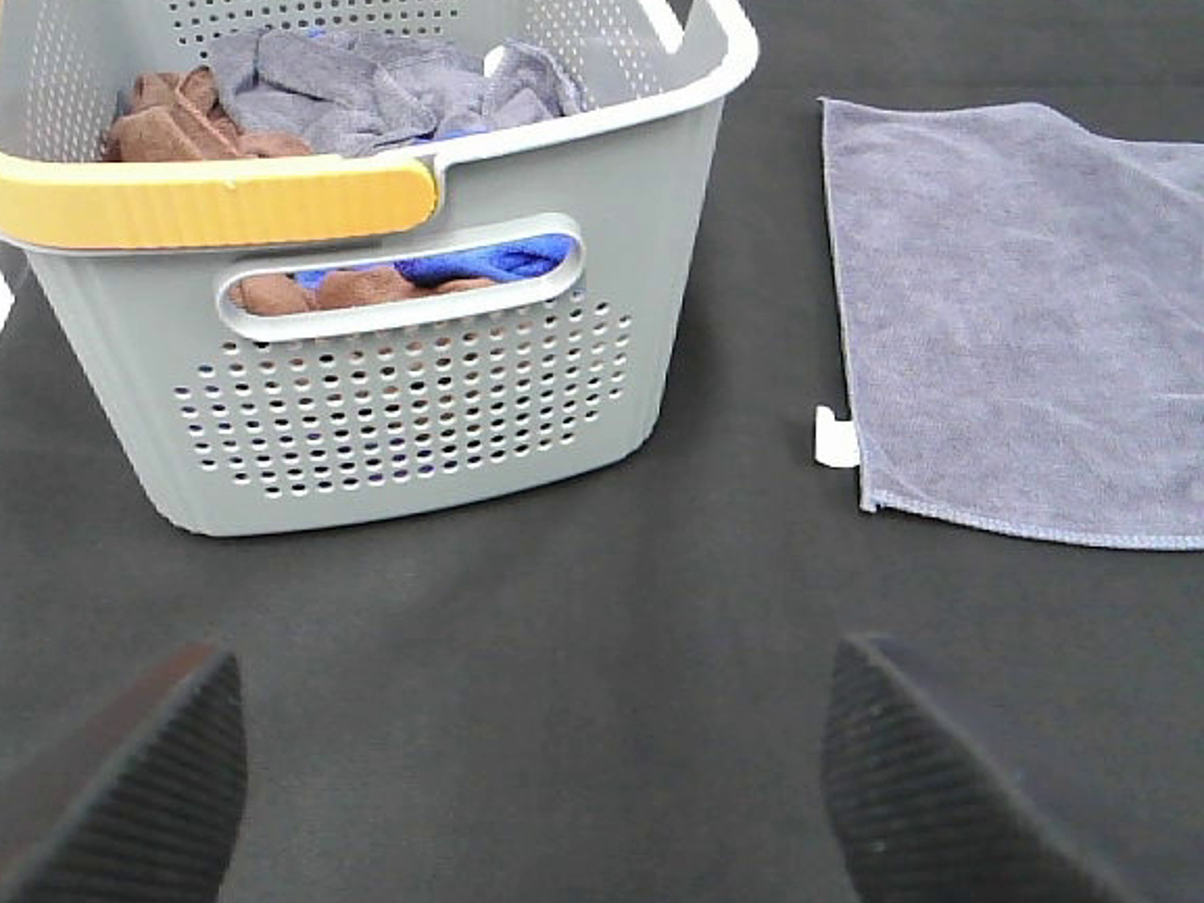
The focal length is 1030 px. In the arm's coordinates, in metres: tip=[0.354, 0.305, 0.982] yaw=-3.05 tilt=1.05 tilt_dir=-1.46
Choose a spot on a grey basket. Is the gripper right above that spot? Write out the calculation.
Grey basket: at (372, 386)
Spot straight below the gripper: below the picture
Error right in the picture: about -0.060 m
Error up in the picture: about 0.201 m
Picture right, in the arm's axes = (cos(yaw), sin(yaw)) = (cos(-3.05), sin(-3.05)) = (-0.996, -0.091)
Picture up, in the arm's axes = (-sin(yaw), cos(yaw)) = (0.091, -0.996)
Move = error right * picture right + error up * picture up = -0.060 * (-0.996, -0.091) + 0.201 * (0.091, -0.996) = (0.078, -0.195) m
Target = tip + move = (0.354, 0.305) + (0.078, -0.195) = (0.432, 0.110) m
Distance to move = sqrt(0.078^2 + (-0.195)^2) = 0.210 m
Lined up (within 0.02 m)? 0.210 >= 0.02, so no
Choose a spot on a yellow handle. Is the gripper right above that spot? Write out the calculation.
Yellow handle: at (184, 197)
Spot straight below the gripper: below the picture
Error right in the picture: about -0.099 m
Error up in the picture: about 0.187 m
Picture right, in the arm's axes = (cos(yaw), sin(yaw)) = (cos(-3.05), sin(-3.05)) = (-0.996, -0.091)
Picture up, in the arm's axes = (-sin(yaw), cos(yaw)) = (0.091, -0.996)
Move = error right * picture right + error up * picture up = -0.099 * (-0.996, -0.091) + 0.187 * (0.091, -0.996) = (0.116, -0.177) m
Target = tip + move = (0.354, 0.305) + (0.116, -0.177) = (0.470, 0.128) m
Distance to move = sqrt(0.116^2 + (-0.177)^2) = 0.212 m
Lined up (within 0.02 m)? 0.212 >= 0.02, so no
